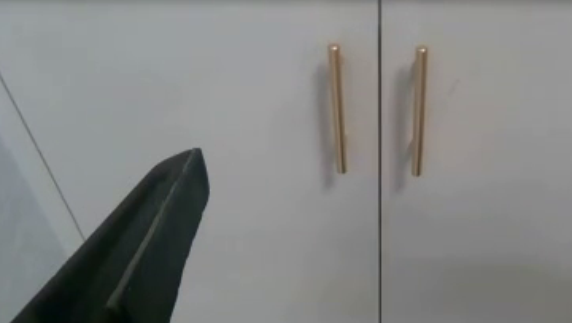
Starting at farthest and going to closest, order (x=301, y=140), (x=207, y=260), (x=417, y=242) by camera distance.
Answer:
(x=207, y=260) > (x=417, y=242) > (x=301, y=140)

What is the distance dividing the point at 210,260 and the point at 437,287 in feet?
1.074

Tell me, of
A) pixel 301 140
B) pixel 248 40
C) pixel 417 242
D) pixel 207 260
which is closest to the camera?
pixel 248 40

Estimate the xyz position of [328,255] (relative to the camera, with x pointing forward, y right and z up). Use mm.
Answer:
(718, 59, -130)

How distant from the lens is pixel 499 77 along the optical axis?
50.8 cm

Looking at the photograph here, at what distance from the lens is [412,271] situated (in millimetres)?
713

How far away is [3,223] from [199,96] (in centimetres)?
30.3

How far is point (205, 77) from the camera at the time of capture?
57.2cm

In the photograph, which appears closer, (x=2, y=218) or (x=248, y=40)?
(x=248, y=40)

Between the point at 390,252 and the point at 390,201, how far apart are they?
0.093 meters

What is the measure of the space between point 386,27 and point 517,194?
0.265 meters

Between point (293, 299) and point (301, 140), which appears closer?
point (301, 140)

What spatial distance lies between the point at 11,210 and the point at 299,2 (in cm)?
45.1

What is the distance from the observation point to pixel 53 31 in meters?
0.570

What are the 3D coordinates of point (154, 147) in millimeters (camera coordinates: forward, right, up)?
(645, -150, 16)

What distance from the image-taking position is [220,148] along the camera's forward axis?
24.81 inches

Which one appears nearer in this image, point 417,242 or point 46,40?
point 46,40

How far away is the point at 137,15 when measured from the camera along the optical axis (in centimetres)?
54.1

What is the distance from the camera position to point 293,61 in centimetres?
54.0

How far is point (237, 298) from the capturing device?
0.806 m

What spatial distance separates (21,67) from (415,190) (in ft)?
1.492

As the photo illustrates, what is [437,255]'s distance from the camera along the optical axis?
0.684 metres

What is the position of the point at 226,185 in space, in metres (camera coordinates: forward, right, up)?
(0.663, -0.071, -0.030)
